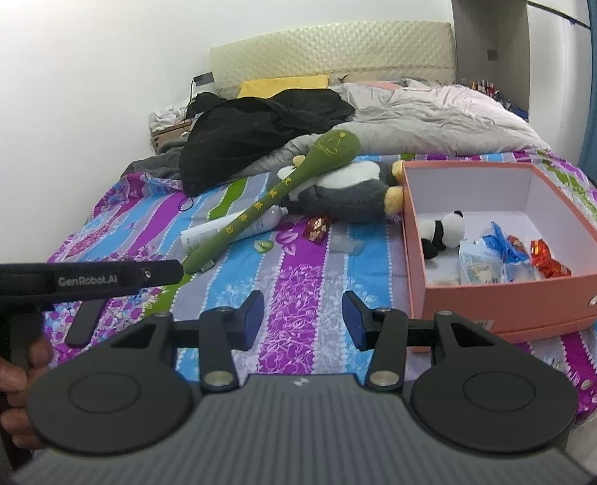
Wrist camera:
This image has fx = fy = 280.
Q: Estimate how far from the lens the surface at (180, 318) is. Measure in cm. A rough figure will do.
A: I'd estimate 44 cm.
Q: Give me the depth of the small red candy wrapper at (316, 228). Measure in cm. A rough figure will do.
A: Close to 55 cm.
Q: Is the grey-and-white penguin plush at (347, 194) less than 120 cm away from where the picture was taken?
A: yep
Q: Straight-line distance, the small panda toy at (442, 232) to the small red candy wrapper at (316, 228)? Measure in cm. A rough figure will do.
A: Approximately 24 cm.
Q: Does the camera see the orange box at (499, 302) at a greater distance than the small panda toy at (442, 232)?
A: nope
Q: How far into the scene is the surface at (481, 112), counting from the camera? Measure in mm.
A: I'd estimate 930 mm.
